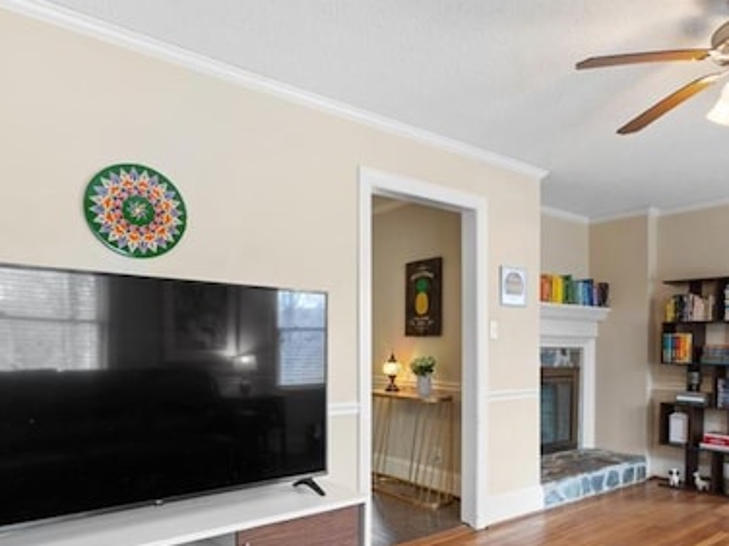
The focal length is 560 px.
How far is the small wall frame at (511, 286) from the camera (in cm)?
382.2
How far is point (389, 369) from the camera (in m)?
4.678
